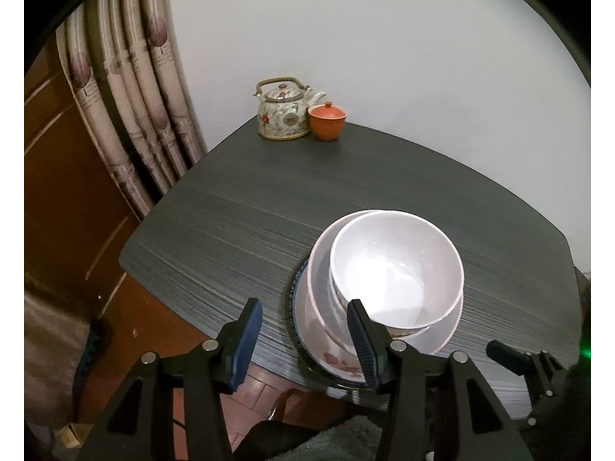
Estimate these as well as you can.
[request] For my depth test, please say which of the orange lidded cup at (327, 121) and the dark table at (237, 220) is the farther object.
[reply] Looks like the orange lidded cup.
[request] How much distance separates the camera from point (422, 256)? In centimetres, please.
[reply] I'd estimate 18.2 centimetres.
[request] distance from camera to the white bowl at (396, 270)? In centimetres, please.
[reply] Around 19.2 centimetres.
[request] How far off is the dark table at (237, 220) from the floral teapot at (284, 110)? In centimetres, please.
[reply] It comes to 26.1 centimetres.
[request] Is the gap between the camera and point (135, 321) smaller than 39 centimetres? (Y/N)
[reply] N
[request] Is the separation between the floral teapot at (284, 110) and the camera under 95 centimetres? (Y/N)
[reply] Y
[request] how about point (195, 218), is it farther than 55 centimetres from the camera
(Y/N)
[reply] N
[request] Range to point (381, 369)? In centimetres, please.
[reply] Approximately 6.6 centimetres.
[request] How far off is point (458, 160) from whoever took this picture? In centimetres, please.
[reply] The camera is 43.8 centimetres from point (458, 160).
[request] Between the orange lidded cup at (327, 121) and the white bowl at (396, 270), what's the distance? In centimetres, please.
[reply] Straight line: 34.1 centimetres.
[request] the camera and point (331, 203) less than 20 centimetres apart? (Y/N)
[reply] N
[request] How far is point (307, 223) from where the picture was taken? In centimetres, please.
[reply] Roughly 32.1 centimetres.
